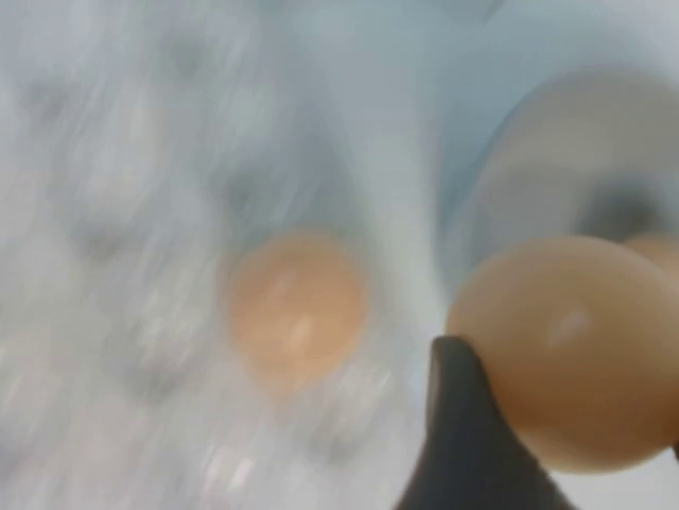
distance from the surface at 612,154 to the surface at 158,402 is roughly 8 inches
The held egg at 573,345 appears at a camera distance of 5 inches.
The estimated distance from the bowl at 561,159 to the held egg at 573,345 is 7 inches.
